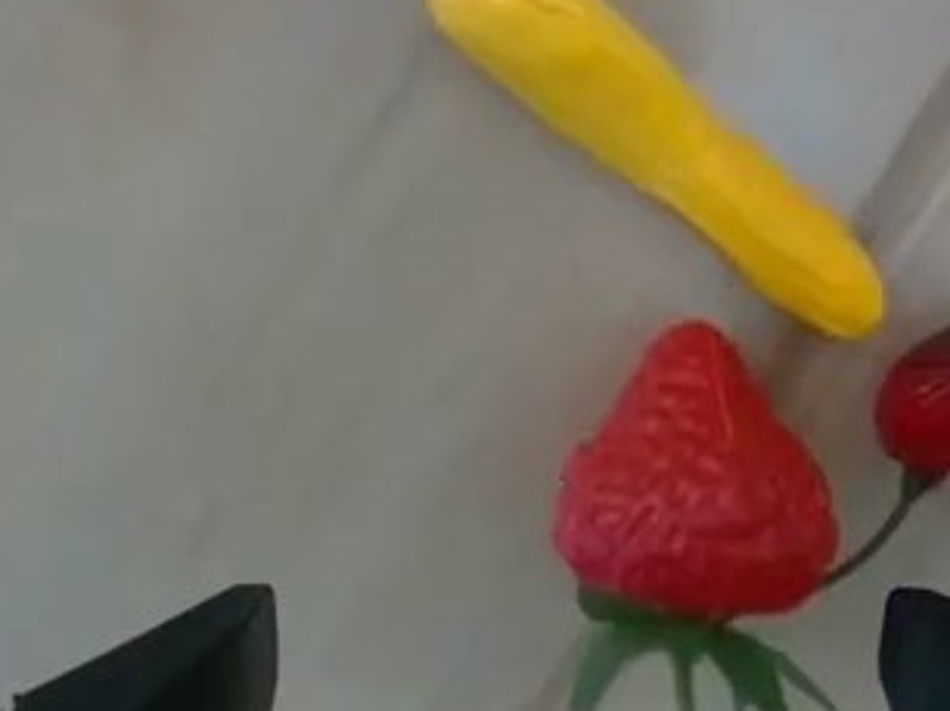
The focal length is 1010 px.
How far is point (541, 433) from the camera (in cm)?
13.3
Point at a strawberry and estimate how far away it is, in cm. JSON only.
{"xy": [693, 523], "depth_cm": 10.8}
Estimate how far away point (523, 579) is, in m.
0.14
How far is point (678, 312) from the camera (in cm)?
12.8
